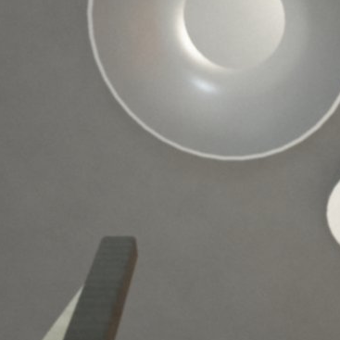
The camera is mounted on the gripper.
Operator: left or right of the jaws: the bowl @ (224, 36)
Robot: Left.
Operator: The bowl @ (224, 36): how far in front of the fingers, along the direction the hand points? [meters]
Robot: 0.28 m.
